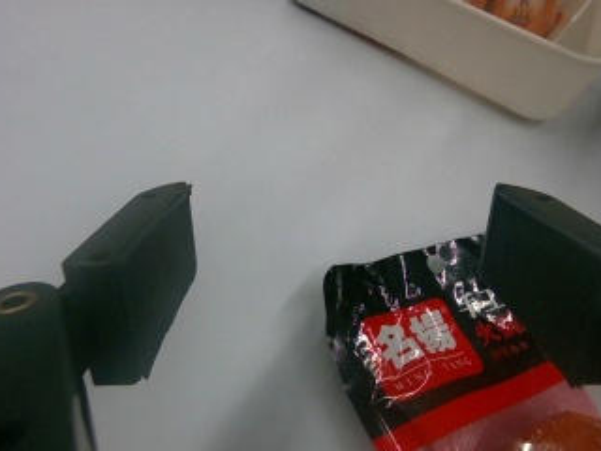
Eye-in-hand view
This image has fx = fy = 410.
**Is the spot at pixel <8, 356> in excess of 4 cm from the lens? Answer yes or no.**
yes

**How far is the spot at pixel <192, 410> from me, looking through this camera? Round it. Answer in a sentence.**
Along the camera's viewing axis, the spot at pixel <192, 410> is 13 cm out.

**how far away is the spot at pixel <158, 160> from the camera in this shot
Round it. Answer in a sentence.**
The camera sees the spot at pixel <158, 160> at a depth of 19 cm.

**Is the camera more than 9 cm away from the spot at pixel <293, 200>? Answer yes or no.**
yes

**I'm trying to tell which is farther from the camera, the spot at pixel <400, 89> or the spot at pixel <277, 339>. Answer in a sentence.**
Between the spot at pixel <277, 339> and the spot at pixel <400, 89>, the one that lies farther from the camera is the spot at pixel <400, 89>.

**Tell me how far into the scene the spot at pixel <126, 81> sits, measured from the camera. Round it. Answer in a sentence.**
The camera is separated from the spot at pixel <126, 81> by 22 cm.

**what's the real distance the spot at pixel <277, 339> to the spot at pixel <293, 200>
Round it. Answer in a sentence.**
In the real scene, the spot at pixel <277, 339> and the spot at pixel <293, 200> are separated by 7 cm, point to point.

